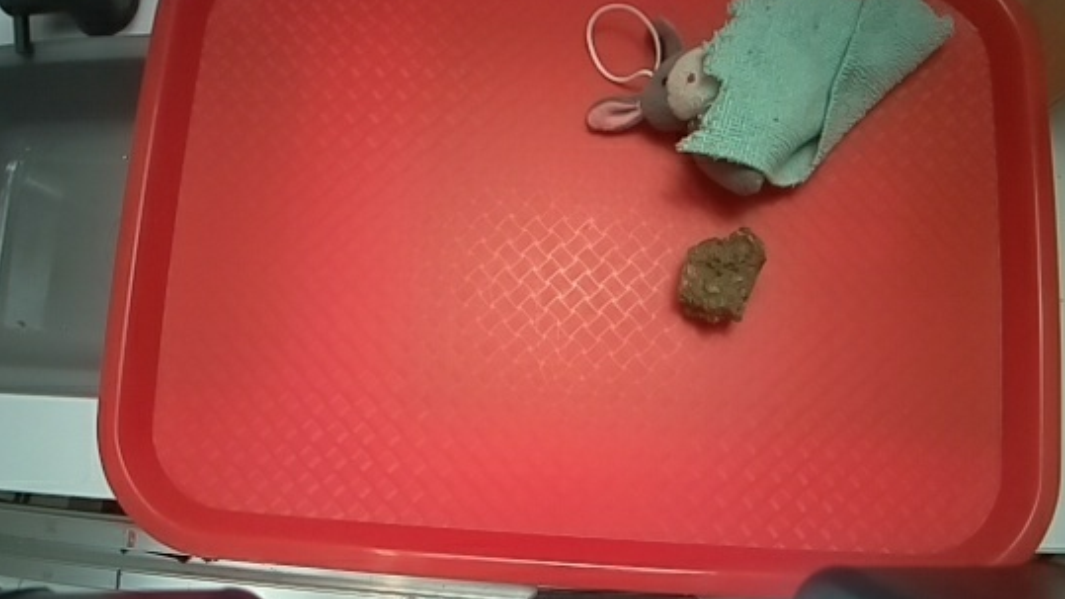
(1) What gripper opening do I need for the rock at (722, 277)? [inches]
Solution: 1.2 inches
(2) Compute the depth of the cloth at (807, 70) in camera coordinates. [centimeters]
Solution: 26.0 centimeters
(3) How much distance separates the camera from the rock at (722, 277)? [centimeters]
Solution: 26.3 centimeters
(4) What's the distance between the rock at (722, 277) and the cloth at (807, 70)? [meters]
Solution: 0.094 meters
